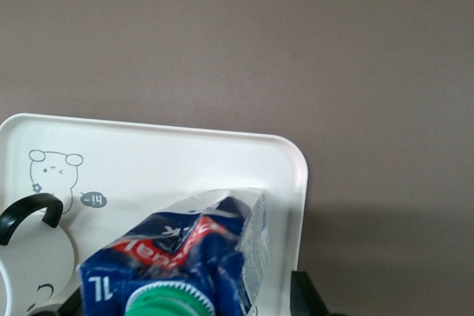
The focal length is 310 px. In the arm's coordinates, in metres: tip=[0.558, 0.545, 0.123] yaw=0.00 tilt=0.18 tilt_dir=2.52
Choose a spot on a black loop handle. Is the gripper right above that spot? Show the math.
Black loop handle: pixel (20, 210)
Spot straight below the gripper: (230, 229)
Gap right in the picture ≈ -0.162 m
Gap up in the picture ≈ 0.026 m
Picture right, in the arm's axes = (cos(yaw), sin(yaw)) = (cos(0.00), sin(0.00)) = (1.000, 0.000)
Picture up, in the arm's axes = (-sin(yaw), cos(yaw)) = (0.000, 1.000)
Move = gap right × picture right + gap up × picture up = -0.162 × (1.000, 0.000) + 0.026 × (0.000, 1.000) = (-0.162, 0.026) m
Target = tip + move = (0.558, 0.545) + (-0.162, 0.026) = (0.396, 0.571) m
Length of the move = √((-0.162)² + 0.026²) = 0.164 m
Lined up (within 0.02 m)? 0.164 ≥ 0.02, so no
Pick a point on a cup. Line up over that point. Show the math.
Cup: pixel (20, 270)
Spot straight below the gripper: (230, 229)
Gap right in the picture ≈ -0.156 m
Gap up in the picture ≈ -0.019 m
Picture right, in the arm's axes = (cos(yaw), sin(yaw)) = (cos(0.00), sin(0.00)) = (1.000, 0.000)
Picture up, in the arm's axes = (-sin(yaw), cos(yaw)) = (0.000, 1.000)
Move = gap right × picture right + gap up × picture up = -0.156 × (1.000, 0.000) + (-0.019) × (0.000, 1.000) = (-0.156, -0.019) m
Target = tip + move = (0.558, 0.545) + (-0.156, -0.019) = (0.402, 0.526) m
Length of the move = √((-0.156)² + (-0.019)²) = 0.157 m
Lined up before the move (within 0.02 m)? 0.157 ≥ 0.02, so no
